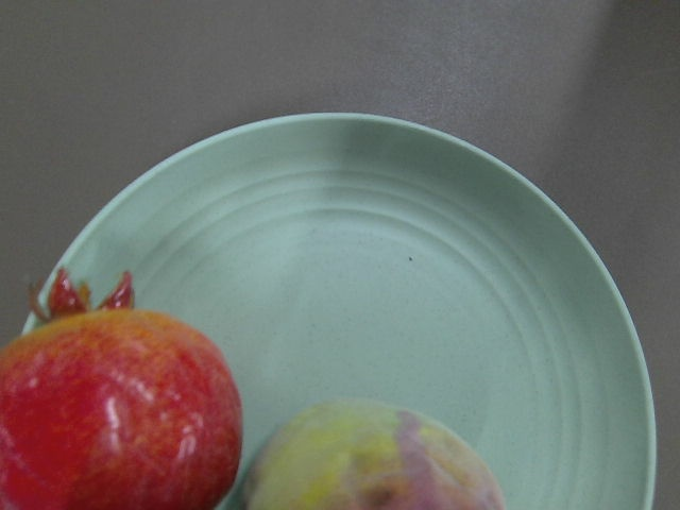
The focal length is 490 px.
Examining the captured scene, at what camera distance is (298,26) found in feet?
0.709

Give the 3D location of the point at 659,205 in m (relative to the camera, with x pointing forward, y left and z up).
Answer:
(0.219, -0.143, 0.021)

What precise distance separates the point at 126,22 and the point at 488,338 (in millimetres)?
202

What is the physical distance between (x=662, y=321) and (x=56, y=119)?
27.0 centimetres

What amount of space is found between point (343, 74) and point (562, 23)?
0.108 m

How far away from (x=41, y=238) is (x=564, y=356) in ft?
0.706

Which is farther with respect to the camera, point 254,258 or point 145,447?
point 254,258

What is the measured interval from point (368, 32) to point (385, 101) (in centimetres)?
3.3

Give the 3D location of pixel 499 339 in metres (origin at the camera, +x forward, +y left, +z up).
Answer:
(0.200, -0.065, -0.035)

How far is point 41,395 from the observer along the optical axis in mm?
143

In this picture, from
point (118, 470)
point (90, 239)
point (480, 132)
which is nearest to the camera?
point (118, 470)

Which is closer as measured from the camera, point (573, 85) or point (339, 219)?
point (339, 219)

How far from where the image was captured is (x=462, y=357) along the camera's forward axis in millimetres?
198

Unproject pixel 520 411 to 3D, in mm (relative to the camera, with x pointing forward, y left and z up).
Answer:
(197, -72, -64)

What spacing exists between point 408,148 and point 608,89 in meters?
0.109

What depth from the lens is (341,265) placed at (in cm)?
20.0

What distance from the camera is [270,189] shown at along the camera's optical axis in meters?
0.196

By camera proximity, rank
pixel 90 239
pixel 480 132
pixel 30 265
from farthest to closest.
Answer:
pixel 480 132
pixel 30 265
pixel 90 239

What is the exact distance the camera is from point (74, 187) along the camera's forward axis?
0.198 metres

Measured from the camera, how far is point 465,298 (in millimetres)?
201

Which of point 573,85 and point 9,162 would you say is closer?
point 9,162

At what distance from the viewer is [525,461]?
194 mm

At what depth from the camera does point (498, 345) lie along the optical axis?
19.9 cm
